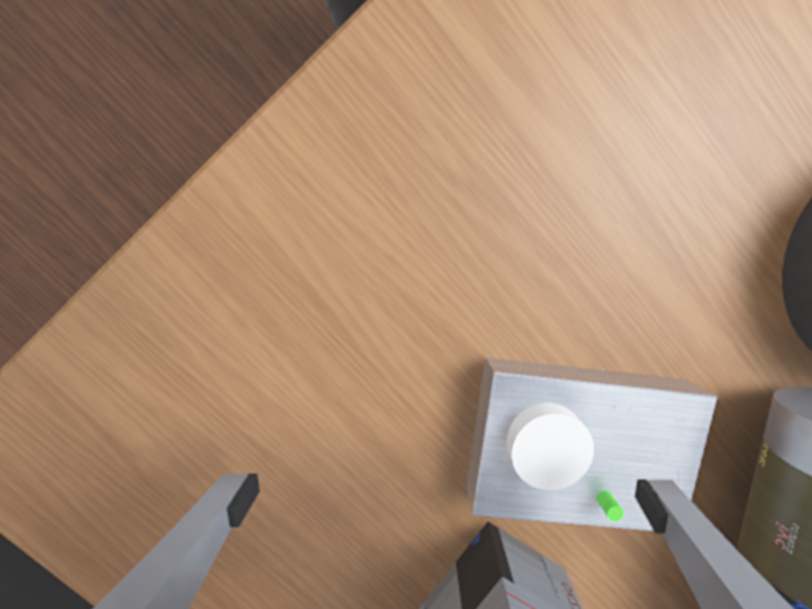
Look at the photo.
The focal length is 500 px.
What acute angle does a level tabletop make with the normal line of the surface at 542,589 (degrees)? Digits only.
0
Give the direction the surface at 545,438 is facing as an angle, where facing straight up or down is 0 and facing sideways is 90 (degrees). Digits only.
0
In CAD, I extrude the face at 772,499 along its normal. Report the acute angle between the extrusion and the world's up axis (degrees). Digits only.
85
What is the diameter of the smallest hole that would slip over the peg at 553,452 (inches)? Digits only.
1
